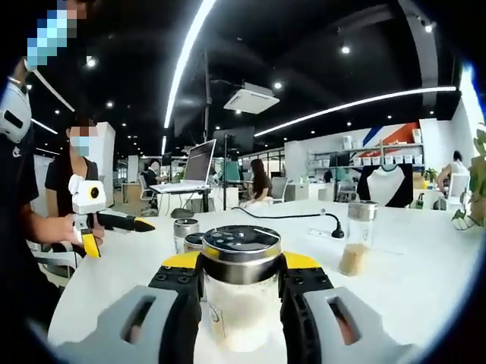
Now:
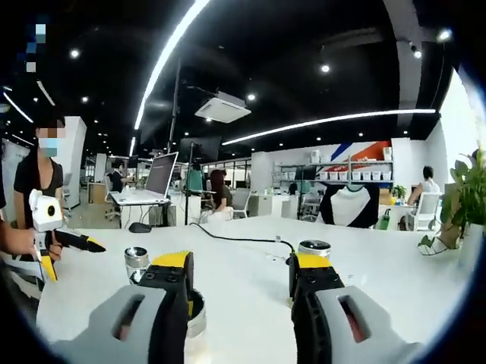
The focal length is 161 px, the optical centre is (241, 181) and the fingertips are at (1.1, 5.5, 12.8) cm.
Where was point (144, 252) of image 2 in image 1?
[195, 221]
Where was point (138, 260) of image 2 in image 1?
[188, 228]
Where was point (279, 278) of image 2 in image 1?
[324, 252]
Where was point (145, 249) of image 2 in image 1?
[196, 220]
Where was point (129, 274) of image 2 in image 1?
[176, 246]
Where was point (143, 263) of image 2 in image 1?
[192, 232]
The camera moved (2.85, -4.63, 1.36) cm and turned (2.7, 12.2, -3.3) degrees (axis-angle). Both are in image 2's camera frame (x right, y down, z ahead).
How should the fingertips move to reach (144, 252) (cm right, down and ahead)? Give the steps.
Match in image 1: (195, 221)
Lens distortion: too large to triangulate
Depth by eye ≈ 21.5 cm
Right of the camera ≈ -16.2 cm
Down from the camera ≈ 11.8 cm
From the fingertips = (right, down, depth) - fingertips = (-16.2, 11.8, 21.5) - (1.1, 5.5, 12.8) = (-17.3, 6.3, 8.7) cm
Would closing now pinch that exact spot? no
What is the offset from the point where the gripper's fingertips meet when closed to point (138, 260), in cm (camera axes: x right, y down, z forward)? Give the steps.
Match in image 1: (188, 228)
Lens distortion: too large to triangulate
Depth by eye ≈ 19.3 cm
Right of the camera ≈ -16.2 cm
Down from the camera ≈ 12.5 cm
From the fingertips = (right, down, depth) - fingertips = (-16.2, 12.5, 19.3) - (1.1, 5.5, 12.8) = (-17.3, 7.0, 6.5) cm
Would closing now pinch that exact spot? no
